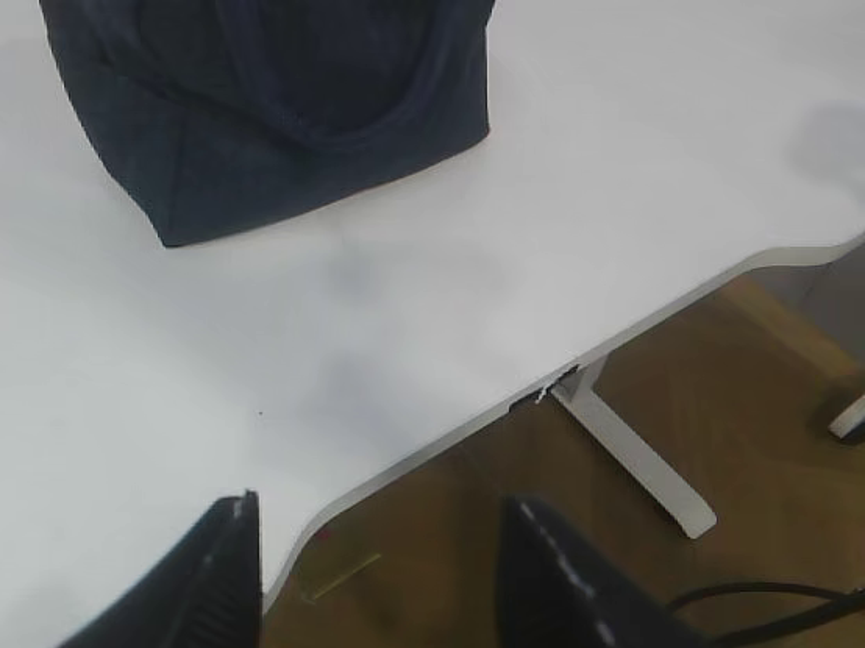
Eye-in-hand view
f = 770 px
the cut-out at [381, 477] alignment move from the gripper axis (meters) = right: 0.003; down: 0.092
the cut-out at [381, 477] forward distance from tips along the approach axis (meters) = 0.178
